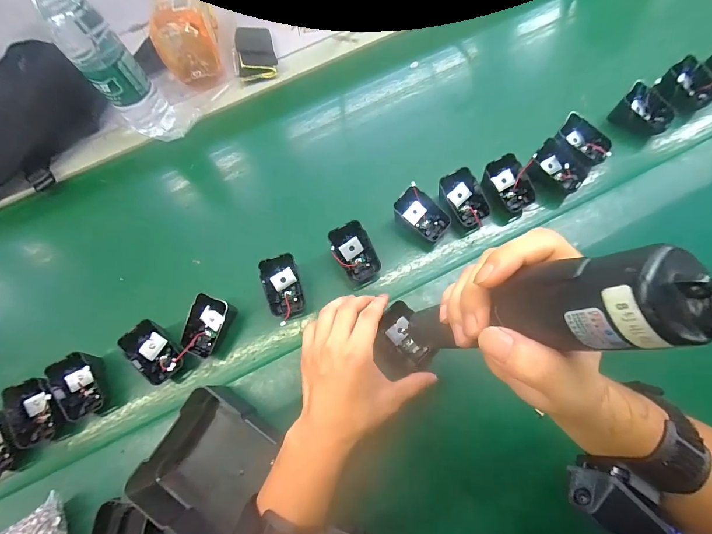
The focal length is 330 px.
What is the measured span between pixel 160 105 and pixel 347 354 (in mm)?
473

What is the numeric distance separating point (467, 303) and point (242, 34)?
2.003ft

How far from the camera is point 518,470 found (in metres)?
0.327

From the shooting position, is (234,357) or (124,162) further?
(124,162)

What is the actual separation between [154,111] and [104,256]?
0.965ft

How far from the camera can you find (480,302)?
7.25 inches

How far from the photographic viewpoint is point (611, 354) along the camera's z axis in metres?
0.987

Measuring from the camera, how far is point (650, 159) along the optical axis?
1.479 ft

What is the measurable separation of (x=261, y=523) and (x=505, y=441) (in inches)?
9.51

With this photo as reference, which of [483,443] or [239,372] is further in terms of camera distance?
[239,372]

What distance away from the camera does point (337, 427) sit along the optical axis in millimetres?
276

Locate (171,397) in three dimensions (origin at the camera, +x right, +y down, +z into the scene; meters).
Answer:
(-0.216, 0.152, 0.386)

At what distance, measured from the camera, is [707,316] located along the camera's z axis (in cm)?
11.0

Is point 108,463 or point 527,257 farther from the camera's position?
point 108,463

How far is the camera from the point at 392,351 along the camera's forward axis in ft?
1.179

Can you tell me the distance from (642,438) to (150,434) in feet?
1.477

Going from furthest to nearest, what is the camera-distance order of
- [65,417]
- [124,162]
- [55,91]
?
[55,91]
[124,162]
[65,417]

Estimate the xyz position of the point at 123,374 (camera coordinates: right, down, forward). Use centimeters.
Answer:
(-28.0, 13.0, 39.9)

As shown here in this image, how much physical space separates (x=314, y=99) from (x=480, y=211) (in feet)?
1.188

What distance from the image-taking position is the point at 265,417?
36.5cm

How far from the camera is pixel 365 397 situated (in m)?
0.287

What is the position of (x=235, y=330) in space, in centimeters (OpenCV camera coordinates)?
(-14.9, 7.9, 40.8)

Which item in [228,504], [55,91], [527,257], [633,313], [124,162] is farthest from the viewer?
[55,91]
